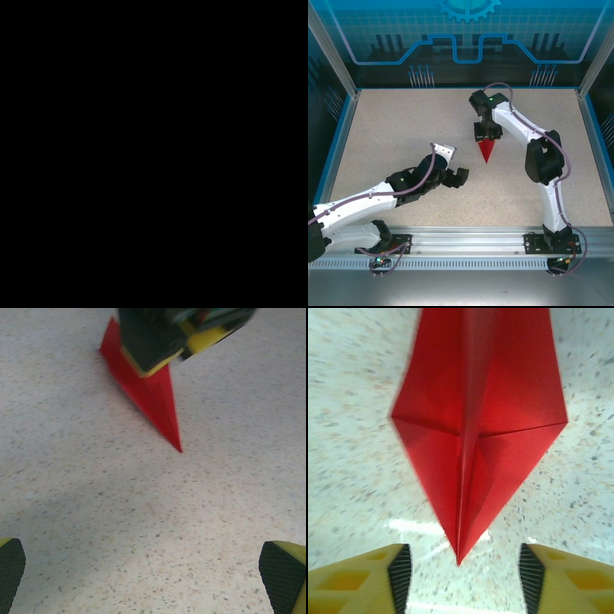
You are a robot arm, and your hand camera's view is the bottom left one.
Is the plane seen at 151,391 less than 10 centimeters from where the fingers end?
nope

